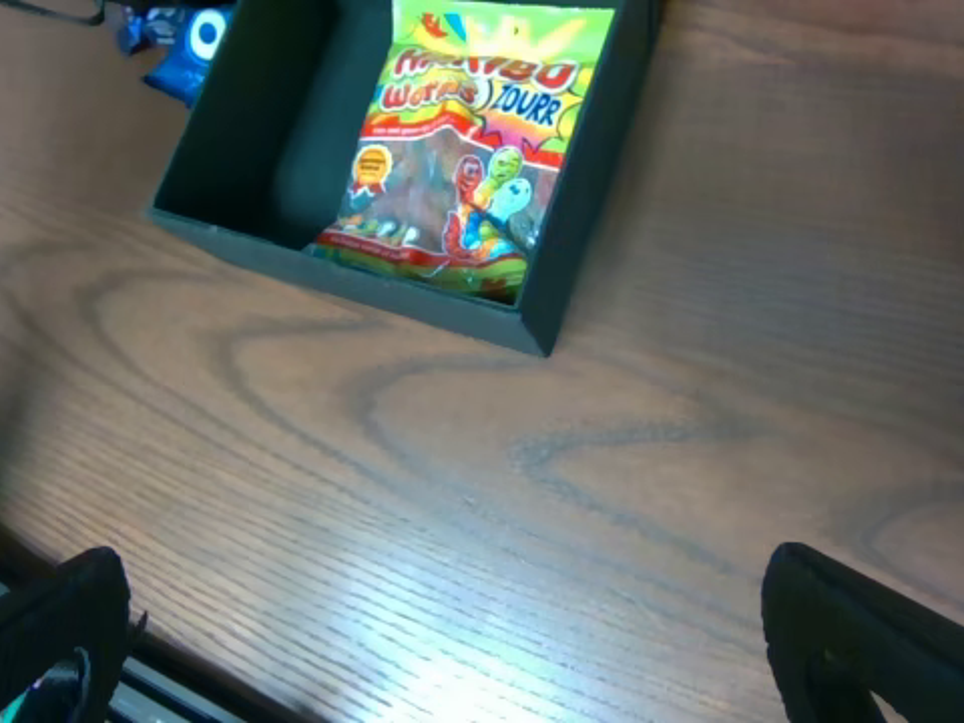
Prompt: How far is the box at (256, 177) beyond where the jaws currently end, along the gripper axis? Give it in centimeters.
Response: 31.8

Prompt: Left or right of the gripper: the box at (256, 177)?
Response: left

